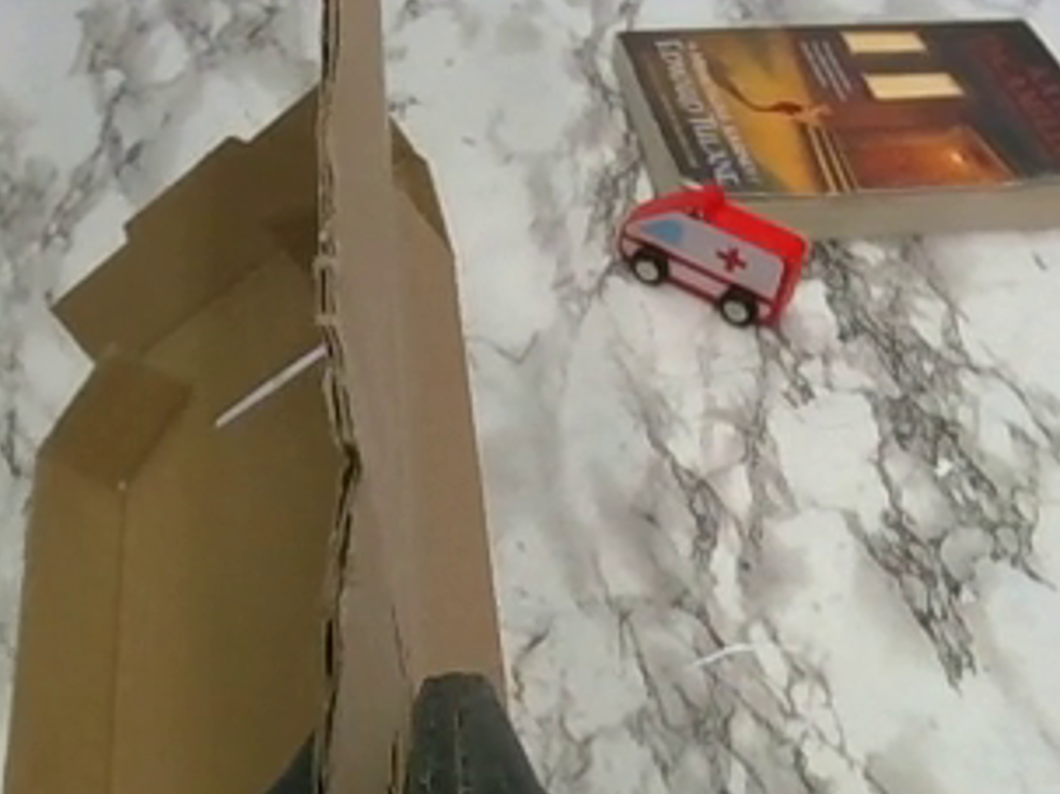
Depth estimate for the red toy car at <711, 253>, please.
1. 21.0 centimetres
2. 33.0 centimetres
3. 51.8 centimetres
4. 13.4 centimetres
3

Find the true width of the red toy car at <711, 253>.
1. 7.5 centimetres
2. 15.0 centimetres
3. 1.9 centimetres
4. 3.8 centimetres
4

